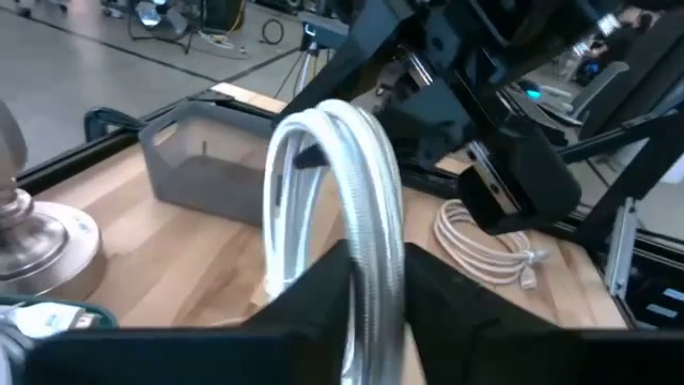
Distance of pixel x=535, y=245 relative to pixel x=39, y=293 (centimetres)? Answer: 60.9 cm.
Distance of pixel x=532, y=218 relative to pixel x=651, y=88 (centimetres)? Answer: 427.5 cm.
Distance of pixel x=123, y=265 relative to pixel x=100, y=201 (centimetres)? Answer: 10.9 cm.
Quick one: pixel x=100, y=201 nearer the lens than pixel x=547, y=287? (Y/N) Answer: Y.
